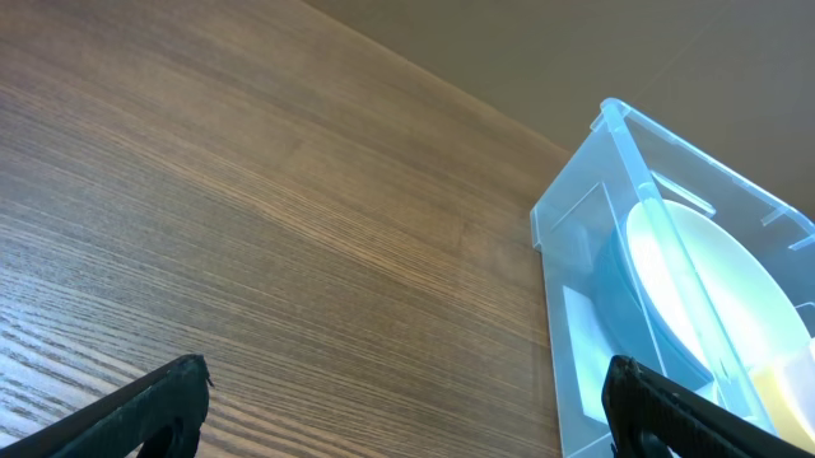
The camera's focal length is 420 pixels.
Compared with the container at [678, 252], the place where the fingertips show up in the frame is lower.
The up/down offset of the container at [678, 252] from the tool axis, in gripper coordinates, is 1.7 in down.
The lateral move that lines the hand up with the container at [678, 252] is 6.1 in right.
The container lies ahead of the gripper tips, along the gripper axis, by 5.3 in.
